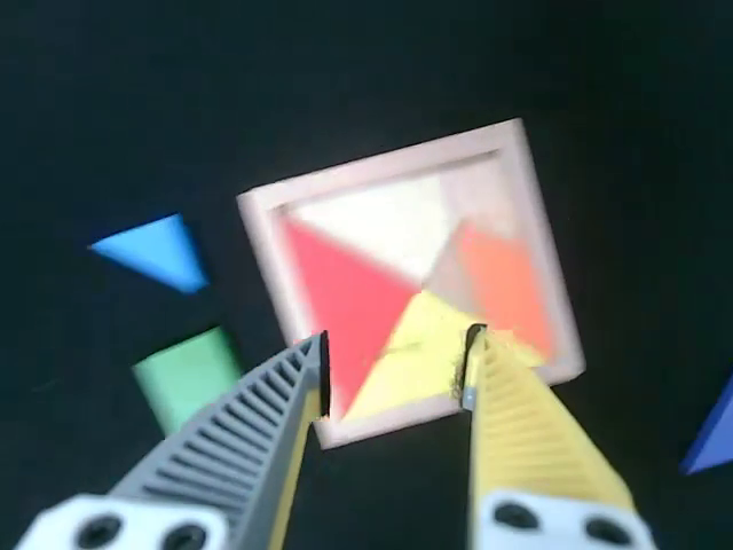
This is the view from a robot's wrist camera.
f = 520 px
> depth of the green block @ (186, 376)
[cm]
22.7cm.
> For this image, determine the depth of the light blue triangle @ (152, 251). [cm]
22.0cm.
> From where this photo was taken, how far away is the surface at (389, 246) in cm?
22.7cm.
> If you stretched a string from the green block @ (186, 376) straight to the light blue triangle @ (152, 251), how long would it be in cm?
5.6cm.
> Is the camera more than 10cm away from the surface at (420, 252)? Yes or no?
Yes.
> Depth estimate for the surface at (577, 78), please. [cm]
21.8cm.
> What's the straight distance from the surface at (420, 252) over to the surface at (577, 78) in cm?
9.7cm.
